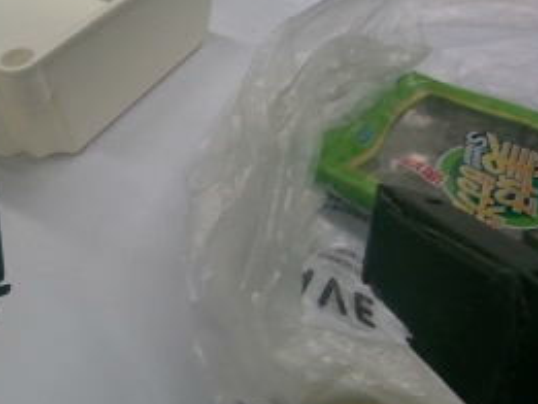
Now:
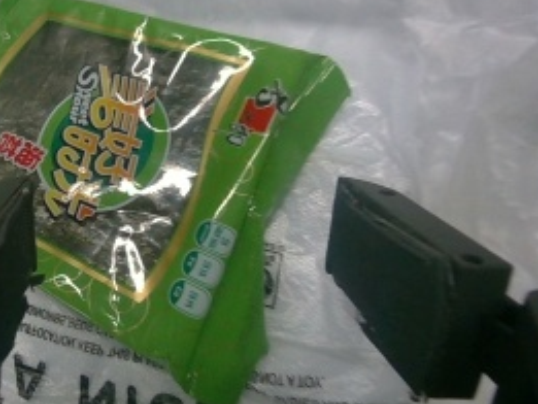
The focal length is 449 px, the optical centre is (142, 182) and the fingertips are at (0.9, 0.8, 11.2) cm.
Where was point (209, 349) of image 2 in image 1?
out of view
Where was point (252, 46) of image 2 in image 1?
out of view
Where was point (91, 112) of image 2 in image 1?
[483, 161]
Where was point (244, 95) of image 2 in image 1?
out of view
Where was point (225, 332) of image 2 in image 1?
out of view
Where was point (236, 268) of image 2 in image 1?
out of view
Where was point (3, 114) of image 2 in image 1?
[402, 143]
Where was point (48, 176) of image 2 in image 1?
[452, 192]
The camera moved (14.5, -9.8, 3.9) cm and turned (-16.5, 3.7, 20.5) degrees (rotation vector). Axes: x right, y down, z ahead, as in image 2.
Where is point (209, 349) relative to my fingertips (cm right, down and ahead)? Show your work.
In image 1: out of view, so can't triangulate
Depth by eye ≈ 12.8 cm
Right of the camera = (x - centre x) × depth / focal length = (209 - 142) × 12.8 / 449 = 1.9 cm
Down from the camera = (y - centre y) × depth / focal length = (349 - 182) × 12.8 / 449 = 4.8 cm
From the fingertips = (right, down, depth) - fingertips = (1.9, 4.8, 12.8) - (0.9, 0.8, 11.2) = (1.0, 4.0, 1.6) cm
Between the fingers? no
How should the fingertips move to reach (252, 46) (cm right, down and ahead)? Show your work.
In image 1: out of view, so can't triangulate
Depth by eye ≈ 15.3 cm
Right of the camera = (x - centre x) × depth / focal length = (252 - 142) × 15.3 / 449 = 3.7 cm
Down from the camera = (y - centre y) × depth / focal length = (46 - 182) × 15.3 / 449 = -4.6 cm
From the fingertips = (right, down, depth) - fingertips = (3.7, -4.6, 15.3) - (0.9, 0.8, 11.2) = (2.8, -5.4, 4.1) cm
Between the fingers? no
